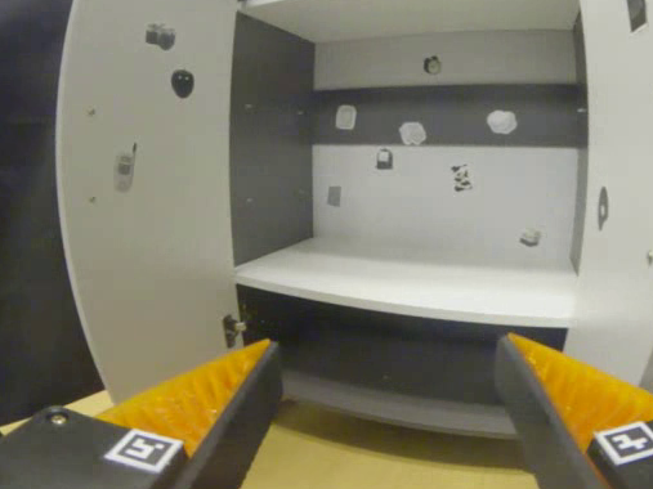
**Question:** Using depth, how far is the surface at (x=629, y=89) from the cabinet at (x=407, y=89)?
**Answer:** They're about 514 millimetres apart.

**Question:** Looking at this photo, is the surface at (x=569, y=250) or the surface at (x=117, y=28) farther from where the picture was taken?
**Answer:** The surface at (x=569, y=250) is the more distant one.

